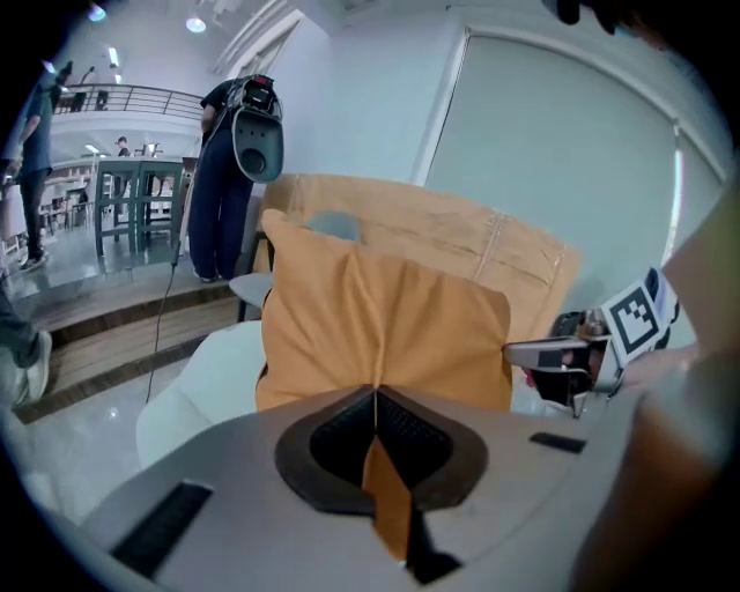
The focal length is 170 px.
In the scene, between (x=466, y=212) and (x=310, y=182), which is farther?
(x=310, y=182)

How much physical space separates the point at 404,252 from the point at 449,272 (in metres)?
0.23

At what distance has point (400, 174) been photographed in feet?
2.50

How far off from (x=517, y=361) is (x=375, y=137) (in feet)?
3.75

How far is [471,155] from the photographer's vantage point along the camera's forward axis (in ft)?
2.34

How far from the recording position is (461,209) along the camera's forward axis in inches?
25.45

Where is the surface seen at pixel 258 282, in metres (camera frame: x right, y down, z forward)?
(-0.478, -0.057, 0.662)

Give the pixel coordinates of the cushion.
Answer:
(382, 331)

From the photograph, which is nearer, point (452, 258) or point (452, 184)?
point (452, 258)

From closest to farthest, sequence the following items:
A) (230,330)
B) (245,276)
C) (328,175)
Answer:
(230,330) < (245,276) < (328,175)

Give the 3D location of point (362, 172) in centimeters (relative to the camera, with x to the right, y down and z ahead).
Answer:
(-5.0, -68.1, 84.3)

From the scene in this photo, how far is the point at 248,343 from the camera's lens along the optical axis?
0.31 m

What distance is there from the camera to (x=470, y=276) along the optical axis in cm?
68.9

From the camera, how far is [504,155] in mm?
633

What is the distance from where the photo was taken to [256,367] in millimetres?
309

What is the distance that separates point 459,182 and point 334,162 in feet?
2.42

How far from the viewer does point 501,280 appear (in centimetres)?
63.0

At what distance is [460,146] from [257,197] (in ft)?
4.99
